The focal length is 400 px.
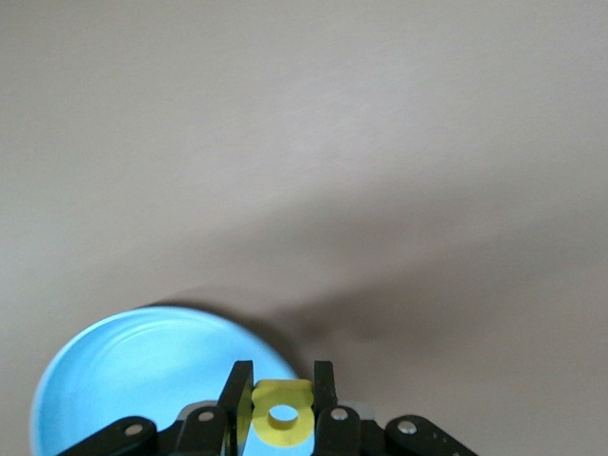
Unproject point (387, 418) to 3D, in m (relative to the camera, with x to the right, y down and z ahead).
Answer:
(0.059, 0.135, 0.277)

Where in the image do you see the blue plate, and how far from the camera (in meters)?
[129, 377], 0.281 meters

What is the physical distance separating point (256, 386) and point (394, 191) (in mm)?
155

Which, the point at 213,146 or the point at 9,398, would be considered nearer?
the point at 213,146

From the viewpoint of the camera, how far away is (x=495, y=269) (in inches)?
10.10

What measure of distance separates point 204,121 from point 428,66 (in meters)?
0.14

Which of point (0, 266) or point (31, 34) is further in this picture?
point (0, 266)

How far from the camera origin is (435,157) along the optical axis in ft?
0.82

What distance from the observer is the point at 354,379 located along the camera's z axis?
0.901ft

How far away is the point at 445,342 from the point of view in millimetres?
266

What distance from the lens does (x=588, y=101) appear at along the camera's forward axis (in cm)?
23.8

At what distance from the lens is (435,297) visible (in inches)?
10.32

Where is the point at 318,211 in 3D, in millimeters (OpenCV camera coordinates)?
(9, -11, 261)

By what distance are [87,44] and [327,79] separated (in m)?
0.16

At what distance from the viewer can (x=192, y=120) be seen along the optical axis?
260mm

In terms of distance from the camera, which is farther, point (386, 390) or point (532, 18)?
point (386, 390)

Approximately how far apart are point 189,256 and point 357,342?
0.13 metres

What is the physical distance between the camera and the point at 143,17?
0.832ft
